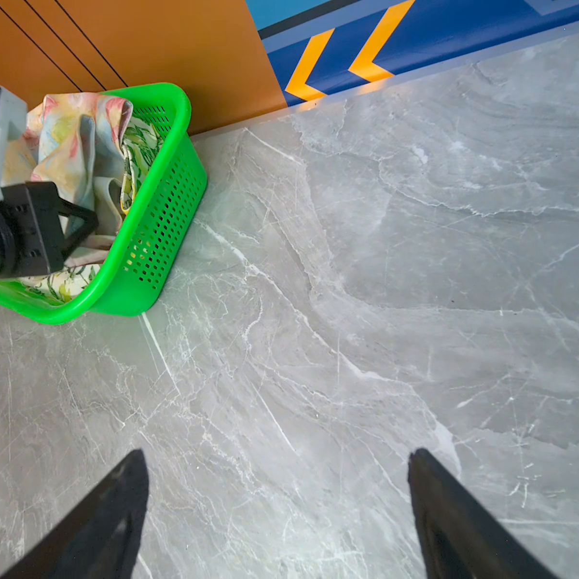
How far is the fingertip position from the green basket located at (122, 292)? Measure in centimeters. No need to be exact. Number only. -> 27
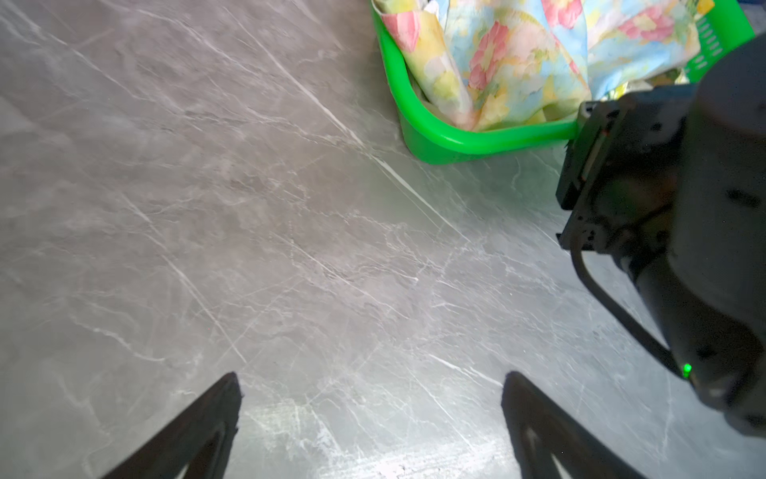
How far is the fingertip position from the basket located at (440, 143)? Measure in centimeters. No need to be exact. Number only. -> 16
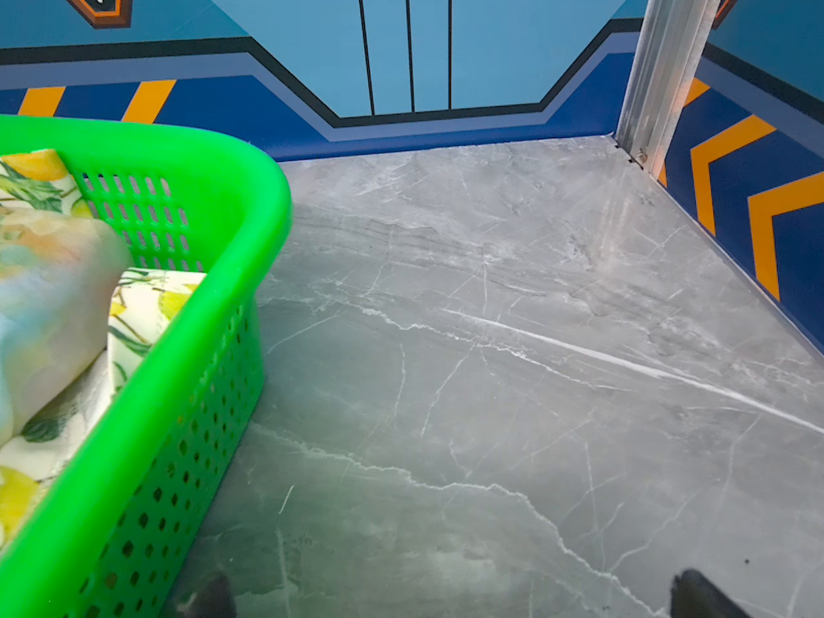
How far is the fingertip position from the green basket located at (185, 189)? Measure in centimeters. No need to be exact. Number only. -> 18
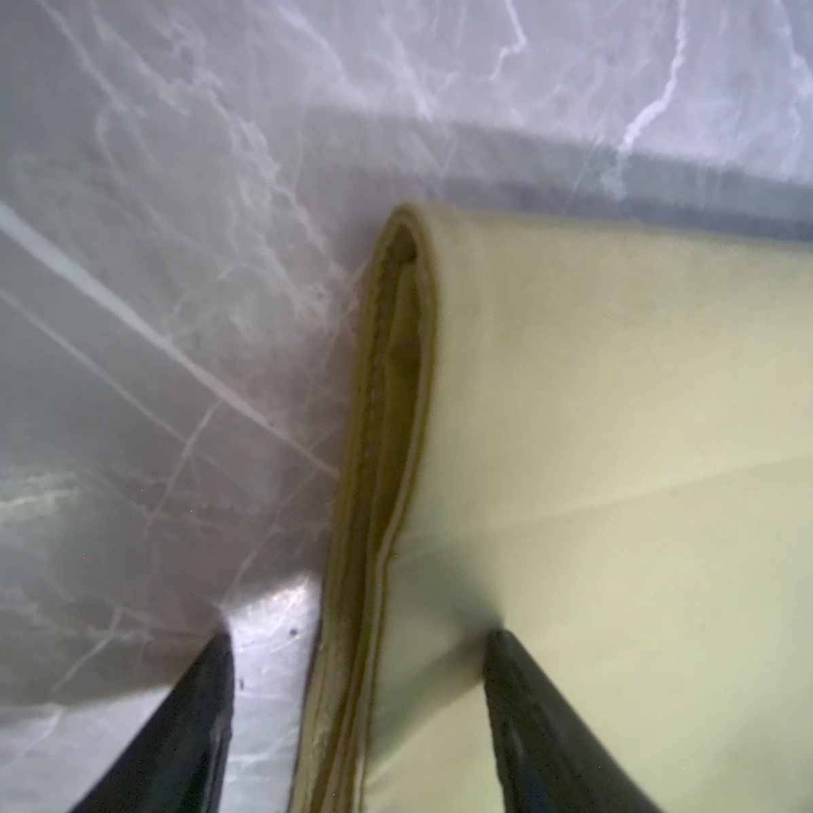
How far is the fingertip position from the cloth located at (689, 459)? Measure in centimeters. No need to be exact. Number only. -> 8
